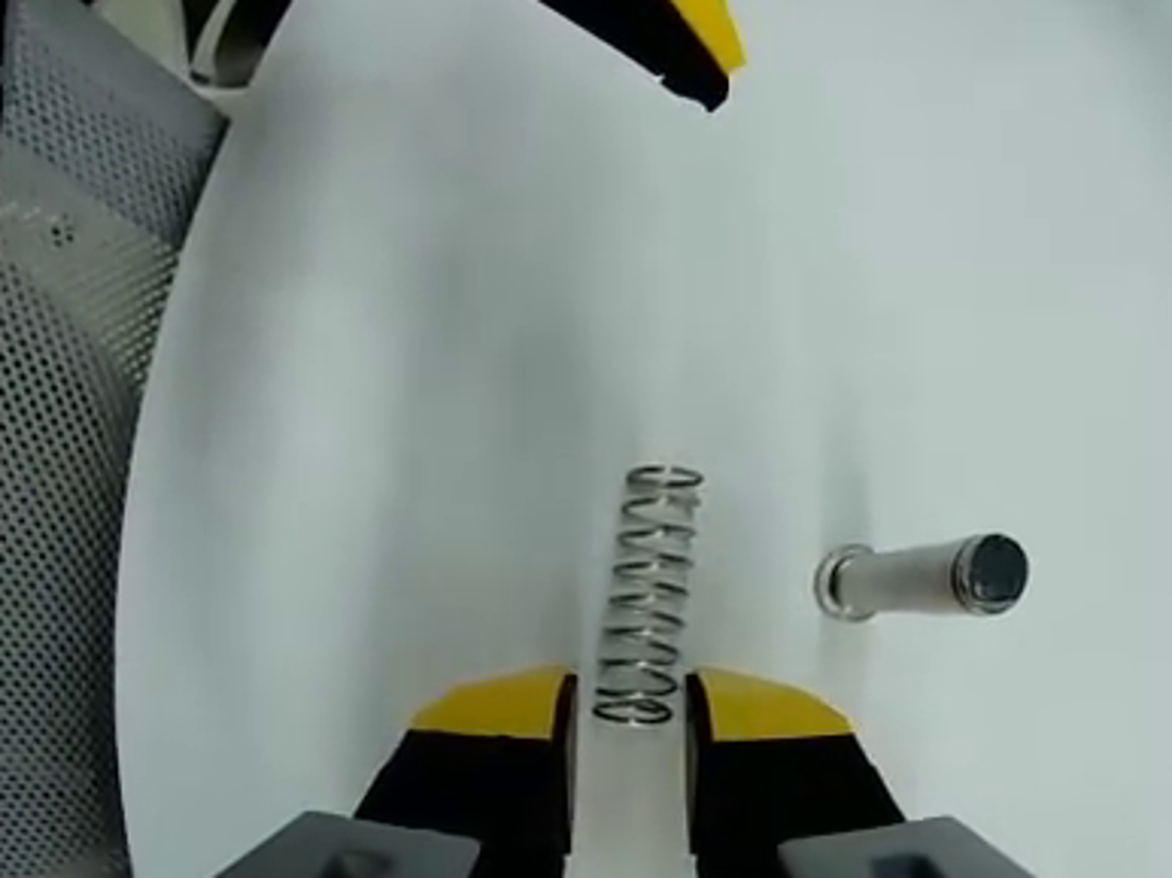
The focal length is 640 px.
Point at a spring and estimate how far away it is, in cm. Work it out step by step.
Location: (639, 651)
Opposite edges: (616, 591), (688, 600)
Size in pixels = √((688 - 616)² + (600 - 591)²) = 73 px
Real size ≈ 1.5 cm
Depth = focal length · real size / size in pixels = 640 · 1.5 / 73 = 13.2 cm
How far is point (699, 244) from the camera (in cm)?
15.3
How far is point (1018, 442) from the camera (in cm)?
13.7
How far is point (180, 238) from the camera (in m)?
0.162
